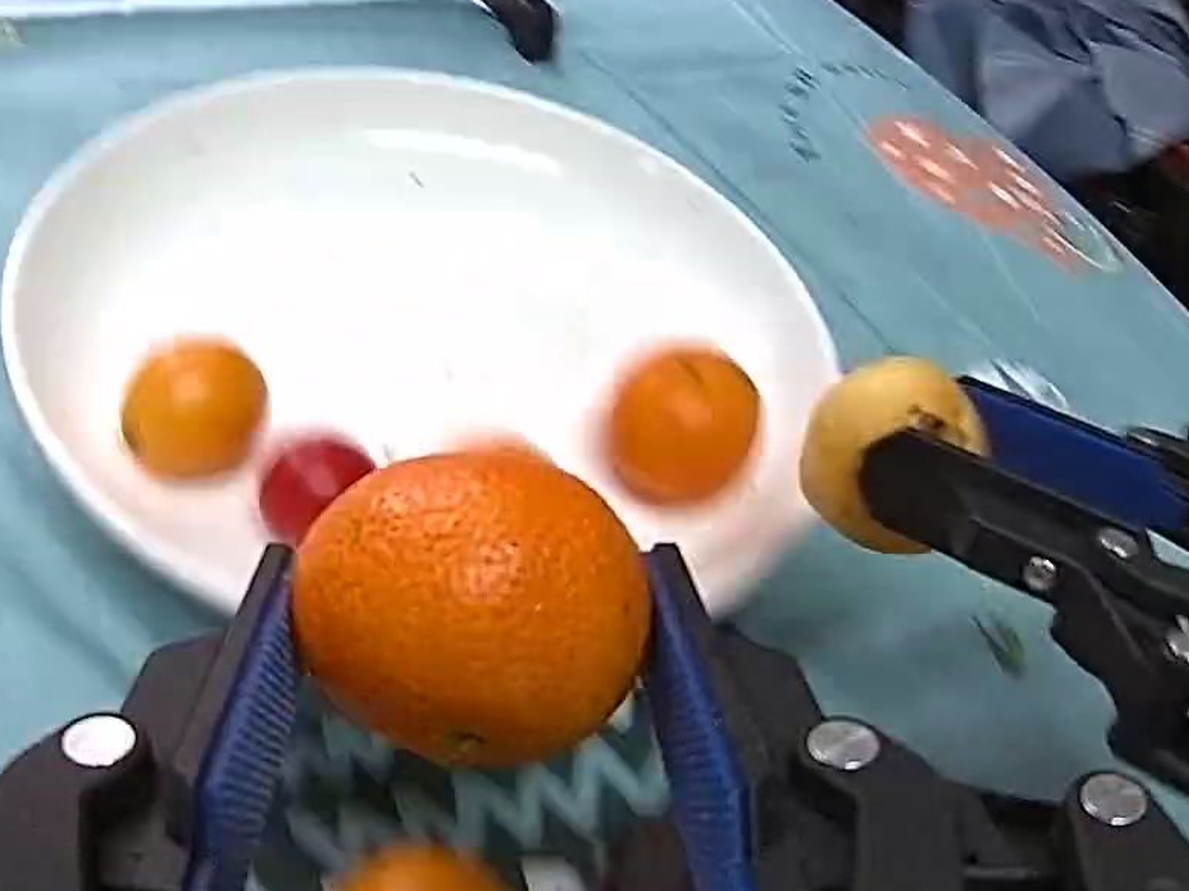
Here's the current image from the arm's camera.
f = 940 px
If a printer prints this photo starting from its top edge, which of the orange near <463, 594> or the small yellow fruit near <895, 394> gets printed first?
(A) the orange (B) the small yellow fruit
(B) the small yellow fruit
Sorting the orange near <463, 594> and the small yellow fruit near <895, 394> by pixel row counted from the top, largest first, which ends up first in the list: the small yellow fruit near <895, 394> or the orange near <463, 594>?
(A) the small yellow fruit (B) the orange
(B) the orange
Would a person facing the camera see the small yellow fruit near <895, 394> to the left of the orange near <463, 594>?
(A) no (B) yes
(B) yes
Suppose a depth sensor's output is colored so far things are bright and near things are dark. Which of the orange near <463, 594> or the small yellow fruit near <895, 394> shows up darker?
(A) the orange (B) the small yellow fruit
(A) the orange
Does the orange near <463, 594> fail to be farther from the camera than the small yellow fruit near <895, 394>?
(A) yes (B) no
(A) yes
